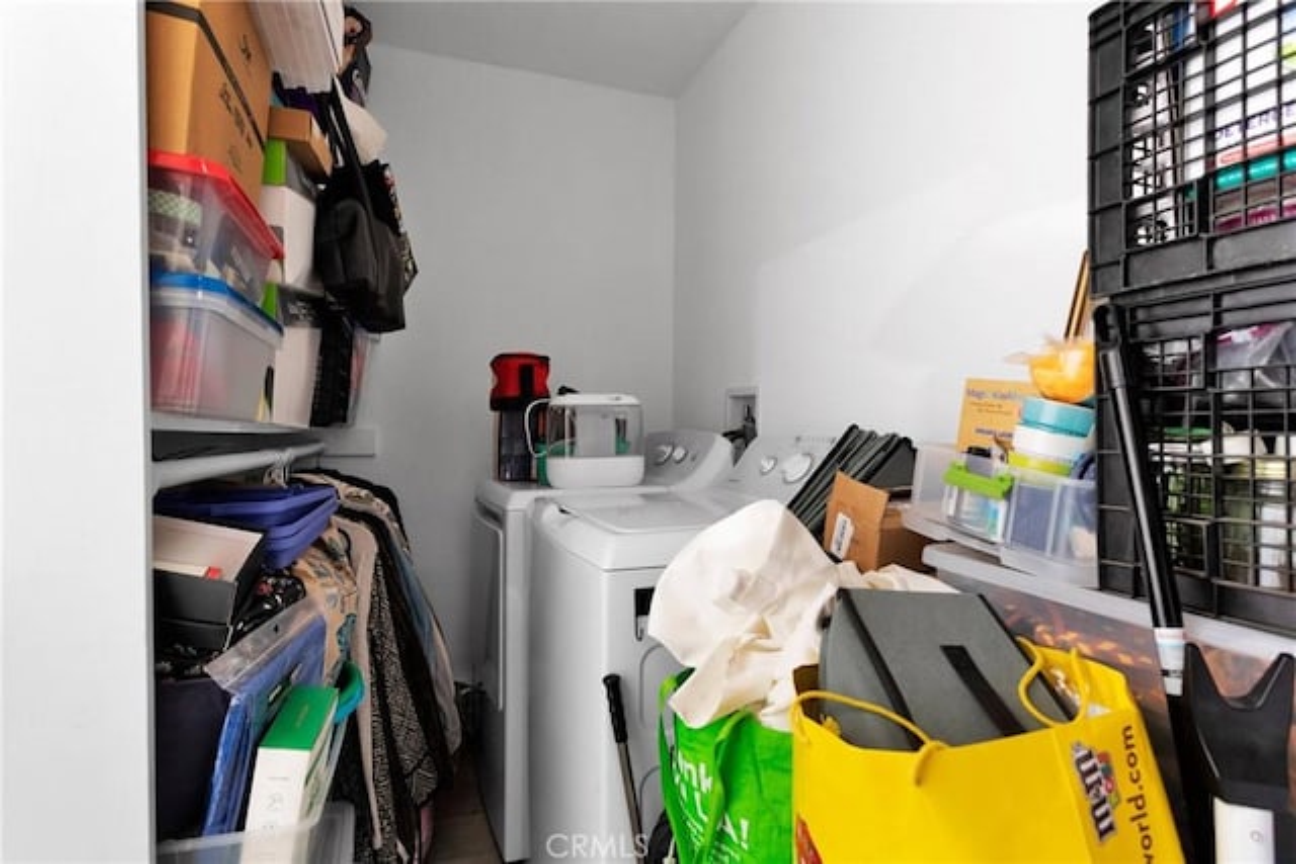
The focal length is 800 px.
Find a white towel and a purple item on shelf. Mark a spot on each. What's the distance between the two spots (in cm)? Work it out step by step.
White towel: pixel (752, 612), depth ≈ 107.0 cm
Purple item on shelf: pixel (260, 512), depth ≈ 115.4 cm
Offset in the image plane ≈ 70.7 cm
Depth offset = 115.4 − 107.0 = 8.4 cm
Distance = √(offset in the image plane² + depth offset²) = √(70.7² + 8.4²) = 71.2 cm
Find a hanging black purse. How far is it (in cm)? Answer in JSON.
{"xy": [361, 233], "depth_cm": 157.1}
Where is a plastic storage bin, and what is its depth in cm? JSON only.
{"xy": [1007, 512], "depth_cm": 103.1}
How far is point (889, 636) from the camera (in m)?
0.940
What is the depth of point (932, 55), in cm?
167.7
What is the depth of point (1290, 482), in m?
0.756
